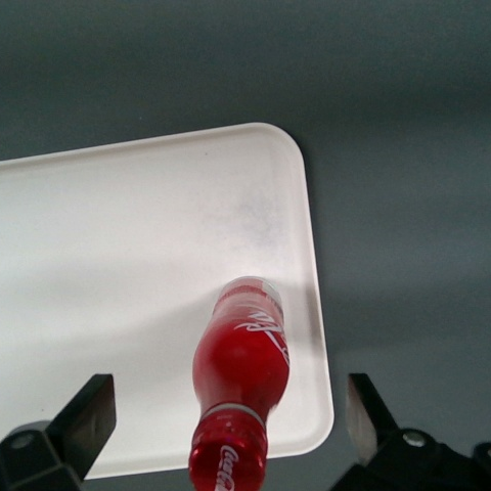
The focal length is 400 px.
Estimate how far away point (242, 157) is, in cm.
29.6
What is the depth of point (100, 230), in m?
0.306
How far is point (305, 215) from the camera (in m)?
0.301
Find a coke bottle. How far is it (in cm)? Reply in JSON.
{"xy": [241, 380], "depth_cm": 17.2}
